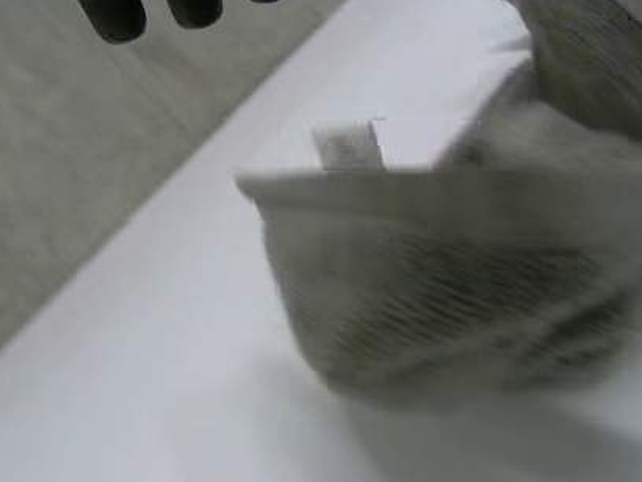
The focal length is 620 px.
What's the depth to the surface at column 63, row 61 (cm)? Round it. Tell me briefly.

Somewhere near 65 centimeters.

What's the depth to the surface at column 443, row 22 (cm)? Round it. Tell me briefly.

Somewhere near 55 centimeters.

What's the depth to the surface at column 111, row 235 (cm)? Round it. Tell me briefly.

Somewhere near 70 centimeters.

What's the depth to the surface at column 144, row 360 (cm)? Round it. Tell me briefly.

Somewhere near 43 centimeters.

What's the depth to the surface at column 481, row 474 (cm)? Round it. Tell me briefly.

Somewhere near 22 centimeters.

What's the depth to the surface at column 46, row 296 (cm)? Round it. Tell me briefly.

Somewhere near 68 centimeters.

